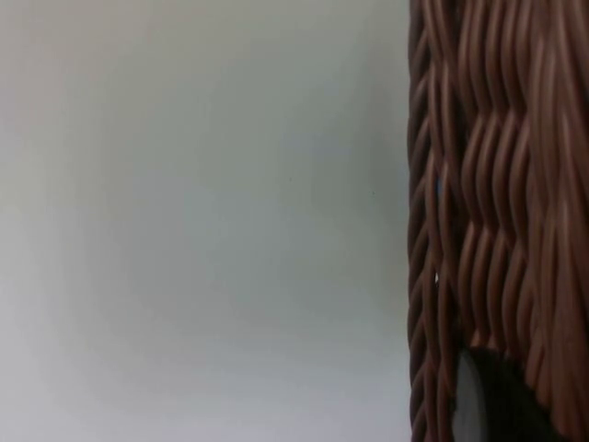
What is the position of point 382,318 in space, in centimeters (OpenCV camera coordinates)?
(5.7, 5.9, 38.1)

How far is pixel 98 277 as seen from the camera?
30.6 centimetres

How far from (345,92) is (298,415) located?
0.687 ft

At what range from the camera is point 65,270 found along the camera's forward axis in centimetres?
29.9

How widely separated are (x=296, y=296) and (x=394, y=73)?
0.167 meters

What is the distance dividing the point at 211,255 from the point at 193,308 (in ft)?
0.106

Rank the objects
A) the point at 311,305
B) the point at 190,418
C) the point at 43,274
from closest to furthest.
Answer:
1. the point at 43,274
2. the point at 190,418
3. the point at 311,305

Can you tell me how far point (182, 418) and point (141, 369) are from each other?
3.8cm

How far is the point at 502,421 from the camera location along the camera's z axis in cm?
9.5

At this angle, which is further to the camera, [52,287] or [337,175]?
[337,175]

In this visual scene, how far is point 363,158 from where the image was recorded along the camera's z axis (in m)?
0.377

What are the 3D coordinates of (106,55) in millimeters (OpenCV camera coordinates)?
(-104, -95, 310)

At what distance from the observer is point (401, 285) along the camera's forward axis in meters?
0.388

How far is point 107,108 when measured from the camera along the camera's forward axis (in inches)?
12.17

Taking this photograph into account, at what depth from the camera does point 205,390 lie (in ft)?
1.080

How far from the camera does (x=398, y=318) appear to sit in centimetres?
38.6

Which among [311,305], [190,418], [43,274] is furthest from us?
[311,305]

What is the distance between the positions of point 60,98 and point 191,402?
0.182m

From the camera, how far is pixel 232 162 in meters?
0.338

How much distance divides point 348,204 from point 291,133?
0.060 meters

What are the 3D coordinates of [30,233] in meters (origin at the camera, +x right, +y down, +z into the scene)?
(-0.137, 0.001, 0.293)

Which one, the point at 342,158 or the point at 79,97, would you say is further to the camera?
the point at 342,158
